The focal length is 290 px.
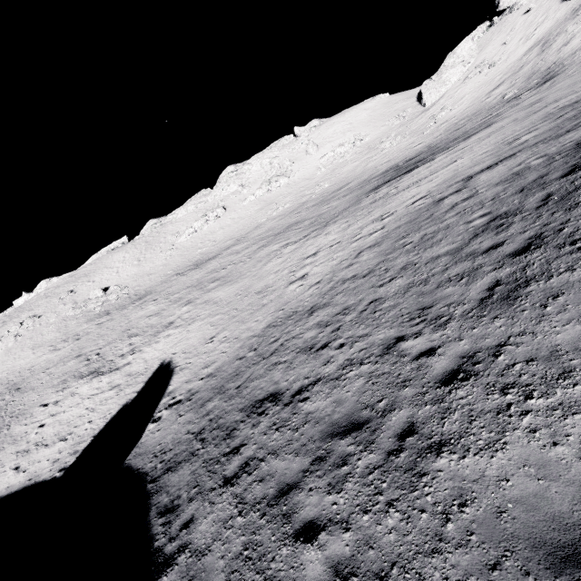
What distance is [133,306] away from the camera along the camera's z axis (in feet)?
134

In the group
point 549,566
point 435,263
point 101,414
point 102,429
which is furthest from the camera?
point 101,414

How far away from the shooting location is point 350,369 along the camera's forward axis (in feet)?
26.3

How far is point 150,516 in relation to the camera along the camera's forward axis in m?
8.48

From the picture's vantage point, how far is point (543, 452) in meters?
3.66

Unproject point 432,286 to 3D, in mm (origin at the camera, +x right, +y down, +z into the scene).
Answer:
(4256, -122, 8703)

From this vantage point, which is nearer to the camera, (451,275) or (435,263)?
(451,275)

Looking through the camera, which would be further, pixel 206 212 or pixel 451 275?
pixel 206 212

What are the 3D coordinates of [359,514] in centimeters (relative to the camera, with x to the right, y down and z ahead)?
(108, 351, 456)

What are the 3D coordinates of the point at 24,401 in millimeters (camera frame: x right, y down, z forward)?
(-24480, 10252, 26781)

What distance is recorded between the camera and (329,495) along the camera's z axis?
205 inches

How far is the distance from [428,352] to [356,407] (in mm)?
2056

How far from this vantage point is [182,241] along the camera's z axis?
60.7 m

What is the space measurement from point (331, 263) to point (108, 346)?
26162 millimetres

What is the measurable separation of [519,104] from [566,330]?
113ft

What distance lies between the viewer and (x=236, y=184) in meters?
72.3

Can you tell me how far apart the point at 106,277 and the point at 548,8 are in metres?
81.9

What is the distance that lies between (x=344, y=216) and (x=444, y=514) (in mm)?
23391

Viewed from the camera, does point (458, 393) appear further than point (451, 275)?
No

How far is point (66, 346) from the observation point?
1486 inches

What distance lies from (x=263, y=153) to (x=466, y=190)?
7388 cm

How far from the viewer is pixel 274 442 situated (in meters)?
7.64

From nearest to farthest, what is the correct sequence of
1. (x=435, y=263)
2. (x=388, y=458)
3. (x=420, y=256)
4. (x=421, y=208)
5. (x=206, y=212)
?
(x=388, y=458) < (x=435, y=263) < (x=420, y=256) < (x=421, y=208) < (x=206, y=212)
